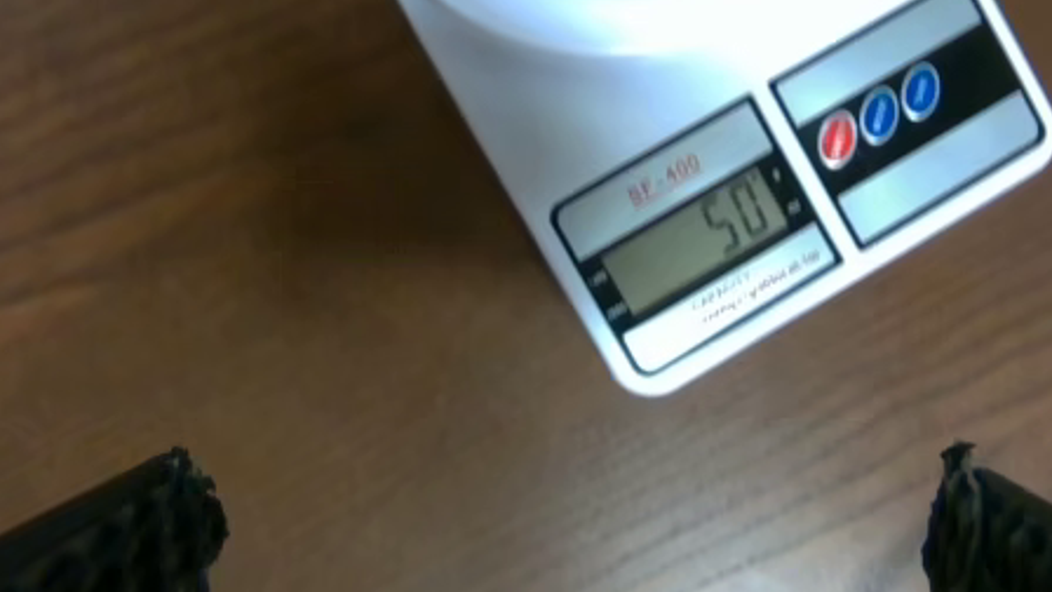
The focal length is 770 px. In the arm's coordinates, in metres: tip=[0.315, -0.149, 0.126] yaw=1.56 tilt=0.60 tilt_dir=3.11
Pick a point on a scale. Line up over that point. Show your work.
Scale: pixel (747, 123)
Going straight down, the gripper lands at: (568, 420)
Error right in the image ≈ 0.049 m
Error up in the image ≈ 0.085 m
Image right, in the arm's axes = (cos(yaw), sin(yaw)) = (cos(1.56), sin(1.56)) = (0.011, 1.000)
Image up, in the arm's axes = (-sin(yaw), cos(yaw)) = (-1.000, 0.011)
Move = error right × image right + error up × image up = 0.049 × (0.011, 1.000) + 0.085 × (-1.000, 0.011) = (-0.084, 0.050) m
Goal = tip + move = (0.315, -0.149) + (-0.084, 0.050) = (0.231, -0.099) m
Distance to move = √((-0.084)² + 0.050²) = 0.098 m
Already lined up (within 0.02 m)? 0.098 ≥ 0.02, so no
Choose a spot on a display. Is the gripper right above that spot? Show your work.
Display: pixel (731, 217)
Going straight down, the gripper lands at: (568, 420)
Error right in the image ≈ 0.045 m
Error up in the image ≈ 0.058 m
Image right, in the arm's axes = (cos(yaw), sin(yaw)) = (cos(1.56), sin(1.56)) = (0.011, 1.000)
Image up, in the arm's axes = (-sin(yaw), cos(yaw)) = (-1.000, 0.011)
Move = error right × image right + error up × image up = 0.045 × (0.011, 1.000) + 0.058 × (-1.000, 0.011) = (-0.058, 0.046) m
Goal = tip + move = (0.315, -0.149) + (-0.058, 0.046) = (0.257, -0.103) m
Distance to move = √((-0.058)² + 0.046²) = 0.074 m
Lined up (within 0.02 m)? 0.074 ≥ 0.02, so no
